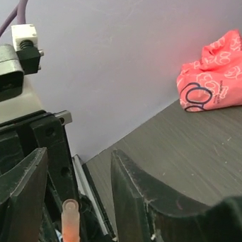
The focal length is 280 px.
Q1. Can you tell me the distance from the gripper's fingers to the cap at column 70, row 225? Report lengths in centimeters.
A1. around 4.7 cm

